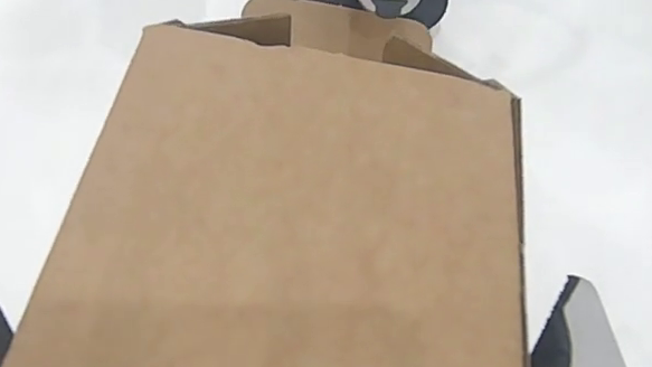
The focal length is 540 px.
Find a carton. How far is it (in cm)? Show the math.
Position in the image: (285, 261)
Endpoints: (72, 199), (524, 289)
Size in the image = √((524 - 72)² + (289 - 199)²) = 461 px
True size ≈ 8.5 cm
Distance = focal length × true size / size in the image = 540 × 8.5 / 461 = 10.0 cm
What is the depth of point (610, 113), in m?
0.21
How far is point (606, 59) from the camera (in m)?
0.23
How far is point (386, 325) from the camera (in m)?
0.09
